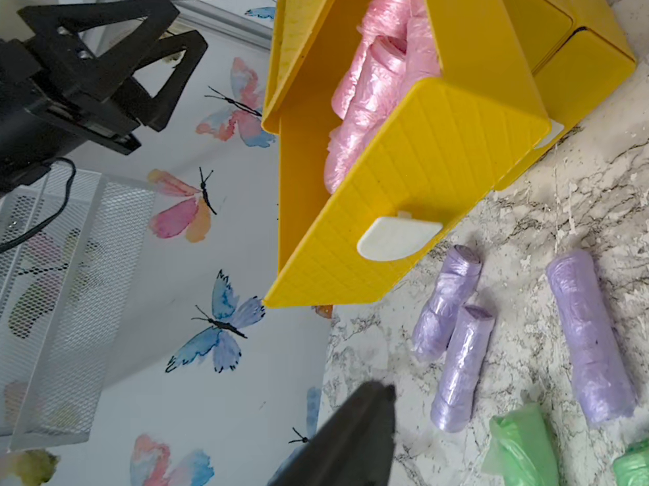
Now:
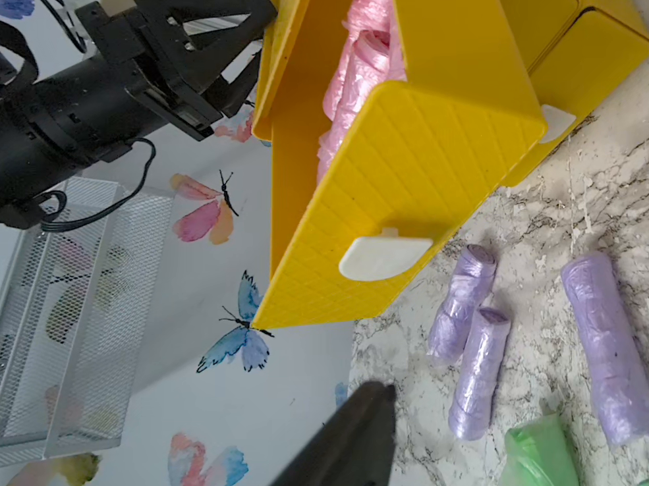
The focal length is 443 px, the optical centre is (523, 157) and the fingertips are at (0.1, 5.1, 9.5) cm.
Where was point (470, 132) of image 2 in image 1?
[487, 127]
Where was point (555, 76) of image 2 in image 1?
[548, 88]
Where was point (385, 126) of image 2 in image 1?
[419, 116]
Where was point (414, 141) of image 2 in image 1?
[440, 132]
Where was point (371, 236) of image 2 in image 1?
[390, 216]
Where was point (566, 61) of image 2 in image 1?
[559, 75]
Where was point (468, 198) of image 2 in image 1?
[476, 188]
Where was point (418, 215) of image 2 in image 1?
[431, 201]
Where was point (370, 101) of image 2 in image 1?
[408, 93]
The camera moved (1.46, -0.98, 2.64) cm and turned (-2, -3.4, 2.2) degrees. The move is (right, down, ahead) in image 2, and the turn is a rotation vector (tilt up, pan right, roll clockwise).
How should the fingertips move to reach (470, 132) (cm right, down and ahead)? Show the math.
Same point in image 1: (487, 127)
Lens distortion: small
With the camera's turn undone = (487, 127) rotated by (2, 3.4, -2.2) degrees = (512, 112)
Parallax in x = 512 − 470 = 42 px
Pixels from centre = 512 − 523 = -11 px
Depth = (focal length × move right − pixels from centre × move ahead) / parallax = (443 × 1.46 − (-11) × 2.64) / 42 = (646.78 − (-29.04)) / 42 = 675.82 / 42 = 16.1 cm
Right of the camera = (x − centre x) × depth / focal length = (470 − 523) × 16.1 / 443 = -1.9 cm
Down from the camera = (y − centre y) × depth / focal length = (132 − 157) × 16.1 / 443 = -0.9 cm
Offset = (right, down, depth) − fingertips = (-1.9, -0.9, 16.1) − (0.1, 5.1, 9.5) = (-2.0, -6.0, 6.6) cm
Between the fingers? no
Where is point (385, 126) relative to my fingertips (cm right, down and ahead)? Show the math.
Same point in image 1: (419, 116)
Lens distortion: small
With the camera's turn undone = (419, 116) rotated by (2, 3.4, -2.2) degrees = (444, 104)
Parallax in x = 444 − 385 = 59 px
Pixels from centre = 444 − 523 = -79 px
Depth = (focal length × move right − pixels from centre × move ahead) / parallax = (443 × 1.46 − (-79) × 2.64) / 59 = (646.78 − (-208.56)) / 59 = 855.34 / 59 = 14.5 cm
Right of the camera = (x − centre x) × depth / focal length = (385 − 523) × 14.5 / 443 = -4.5 cm
Down from the camera = (y − centre y) × depth / focal length = (126 − 157) × 14.5 / 443 = -1.0 cm
Offset = (right, down, depth) − fingertips = (-4.5, -1.0, 14.5) − (0.1, 5.1, 9.5) = (-4.6, -6.1, 5.0) cm
Between the fingers? no
